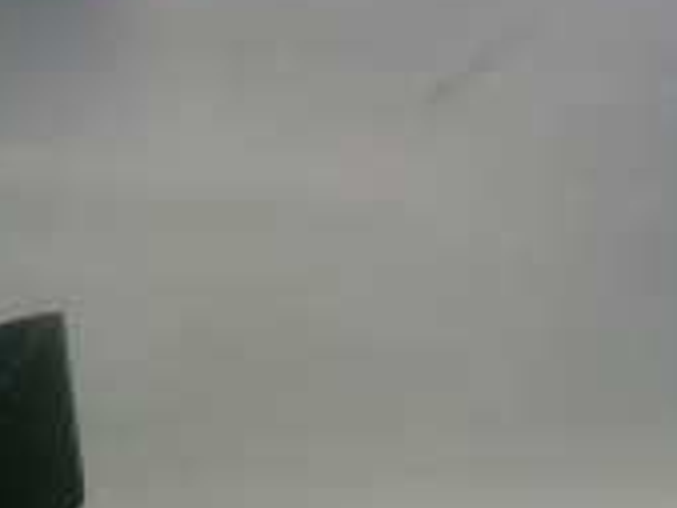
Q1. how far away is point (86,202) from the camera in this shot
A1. 252 millimeters

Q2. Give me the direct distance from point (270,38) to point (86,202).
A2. 71 millimeters

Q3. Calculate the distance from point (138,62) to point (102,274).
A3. 62 millimeters

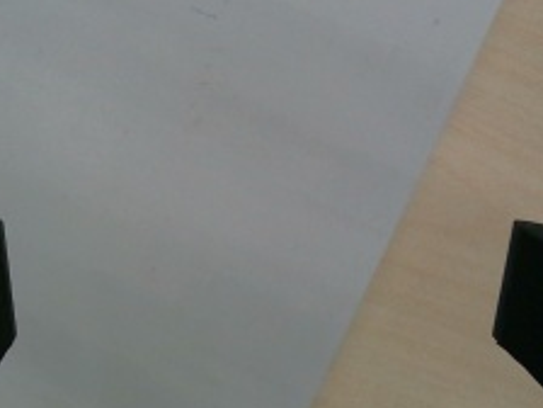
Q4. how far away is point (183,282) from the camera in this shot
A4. 331 millimeters

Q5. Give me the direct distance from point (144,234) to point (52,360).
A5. 104 millimeters

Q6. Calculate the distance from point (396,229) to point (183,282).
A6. 144 millimeters

